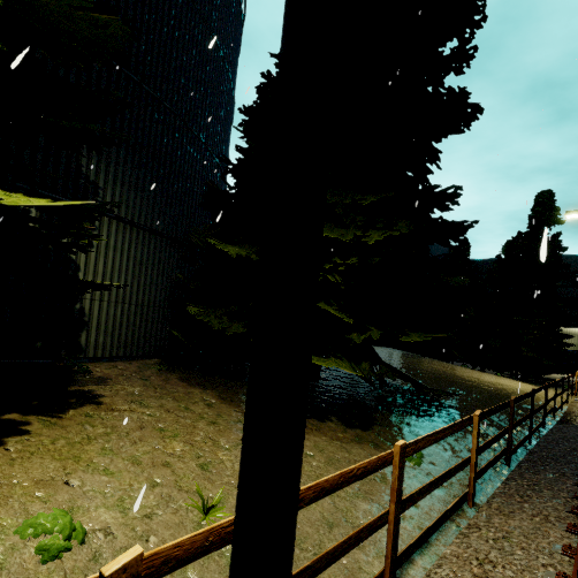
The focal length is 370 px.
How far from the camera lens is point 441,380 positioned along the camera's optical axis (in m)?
14.6

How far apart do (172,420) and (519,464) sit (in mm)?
6897

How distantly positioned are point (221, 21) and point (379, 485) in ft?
43.9

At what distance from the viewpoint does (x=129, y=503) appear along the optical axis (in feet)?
11.9

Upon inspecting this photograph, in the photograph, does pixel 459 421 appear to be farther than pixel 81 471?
Yes

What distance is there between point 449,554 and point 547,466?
4545mm

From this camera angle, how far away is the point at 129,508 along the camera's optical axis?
140 inches

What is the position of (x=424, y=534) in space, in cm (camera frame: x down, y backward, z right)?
(279, -383, 153)

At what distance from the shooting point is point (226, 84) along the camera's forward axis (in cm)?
1291

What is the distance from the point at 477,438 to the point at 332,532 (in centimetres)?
261

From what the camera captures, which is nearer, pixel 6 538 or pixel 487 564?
pixel 6 538

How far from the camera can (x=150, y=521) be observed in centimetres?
346

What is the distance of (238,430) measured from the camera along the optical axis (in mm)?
5906

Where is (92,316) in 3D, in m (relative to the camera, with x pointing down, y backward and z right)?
(0.62, -7.93, -3.99)

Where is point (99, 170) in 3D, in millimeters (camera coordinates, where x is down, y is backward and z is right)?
(-2336, -8104, -3810)

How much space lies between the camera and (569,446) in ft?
27.2

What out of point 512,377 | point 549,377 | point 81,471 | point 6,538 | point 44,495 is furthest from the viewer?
point 549,377

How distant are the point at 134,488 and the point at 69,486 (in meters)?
0.59

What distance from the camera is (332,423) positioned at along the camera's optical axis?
6.96 metres

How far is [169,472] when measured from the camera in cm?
432

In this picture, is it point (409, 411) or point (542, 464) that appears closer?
point (542, 464)

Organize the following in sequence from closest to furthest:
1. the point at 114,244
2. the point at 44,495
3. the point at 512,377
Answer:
the point at 44,495 < the point at 114,244 < the point at 512,377

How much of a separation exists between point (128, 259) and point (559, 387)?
2809 cm
